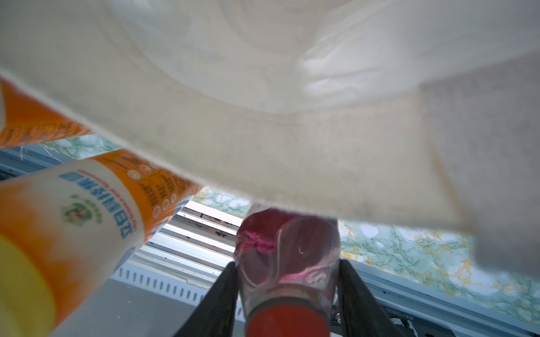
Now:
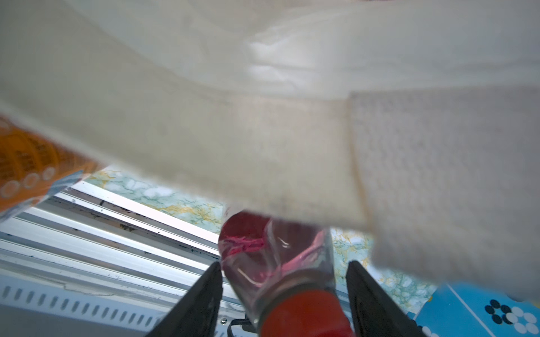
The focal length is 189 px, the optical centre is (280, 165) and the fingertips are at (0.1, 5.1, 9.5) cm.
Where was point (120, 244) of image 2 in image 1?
[217, 248]
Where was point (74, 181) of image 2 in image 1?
[186, 201]
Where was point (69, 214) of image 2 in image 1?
[183, 226]
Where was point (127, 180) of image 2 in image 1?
[216, 195]
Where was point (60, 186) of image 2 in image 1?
[180, 206]
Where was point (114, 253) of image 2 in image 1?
[214, 255]
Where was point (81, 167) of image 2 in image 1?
[190, 190]
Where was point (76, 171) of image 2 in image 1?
[187, 194]
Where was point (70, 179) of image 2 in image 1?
[185, 200]
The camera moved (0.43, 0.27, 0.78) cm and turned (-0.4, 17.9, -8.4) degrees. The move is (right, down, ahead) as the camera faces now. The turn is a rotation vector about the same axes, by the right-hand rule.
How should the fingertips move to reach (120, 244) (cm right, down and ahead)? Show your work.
In image 1: (217, 248)
Lens distortion: small
With the camera's turn undone = (217, 248) rotated by (0.4, -17.9, 8.4) degrees = (127, 245)
Parallax in x = 127 − 120 = 7 px, too small to triangulate
Depth by eye ≈ 22.5 cm
Right of the camera ≈ -19.2 cm
Down from the camera ≈ 8.9 cm
From the fingertips = (right, down, depth) − fingertips = (-19.2, 8.9, 22.5) − (0.1, 5.1, 9.5) = (-19.3, 3.8, 13.0) cm
Is that point where the fingertips would close? no
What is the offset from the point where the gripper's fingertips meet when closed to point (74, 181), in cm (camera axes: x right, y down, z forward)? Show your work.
In image 1: (186, 201)
Lens distortion: small, but non-square pixels can throw off triangulation
Depth by eye ≈ 10.4 cm
Right of the camera = (x − centre x) × depth ÷ focal length = (74 − 280) × 10.4 ÷ 189 = -11.3 cm
Down from the camera = (y − centre y) × depth ÷ focal length = (181 − 165) × 10.4 ÷ 189 = 0.9 cm
From the fingertips = (right, down, depth) − fingertips = (-11.3, 0.9, 10.4) − (0.1, 5.1, 9.5) = (-11.4, -4.2, 0.9) cm
Is that point where the fingertips would close? no
